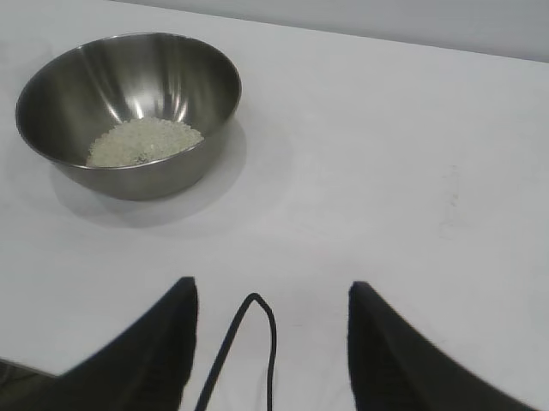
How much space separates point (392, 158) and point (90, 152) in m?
0.303

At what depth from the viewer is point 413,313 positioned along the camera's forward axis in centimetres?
34.6

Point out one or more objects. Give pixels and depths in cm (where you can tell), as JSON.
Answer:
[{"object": "thin black cable", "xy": [231, 335]}, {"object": "rice container", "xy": [129, 111], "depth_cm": 46.8}]

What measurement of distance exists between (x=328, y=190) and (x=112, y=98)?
24.3 cm

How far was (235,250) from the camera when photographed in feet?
1.251

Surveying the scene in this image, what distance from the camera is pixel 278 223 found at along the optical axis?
40.2cm

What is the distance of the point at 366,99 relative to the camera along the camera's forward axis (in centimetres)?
52.8

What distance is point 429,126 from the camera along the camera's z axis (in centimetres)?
49.8

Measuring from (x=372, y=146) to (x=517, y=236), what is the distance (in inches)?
6.39

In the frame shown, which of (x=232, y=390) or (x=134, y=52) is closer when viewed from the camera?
(x=232, y=390)

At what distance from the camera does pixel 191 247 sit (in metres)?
0.382

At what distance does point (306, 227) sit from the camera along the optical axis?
15.71 inches

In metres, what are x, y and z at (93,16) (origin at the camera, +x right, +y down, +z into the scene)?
(-0.272, -0.266, 0.656)

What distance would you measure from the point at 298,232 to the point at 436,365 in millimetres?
314

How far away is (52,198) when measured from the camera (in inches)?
16.30

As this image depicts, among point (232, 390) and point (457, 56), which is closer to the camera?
point (232, 390)

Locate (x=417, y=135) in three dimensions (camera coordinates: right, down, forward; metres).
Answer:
(0.154, -0.067, 0.486)

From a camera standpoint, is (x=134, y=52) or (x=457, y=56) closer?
(x=134, y=52)
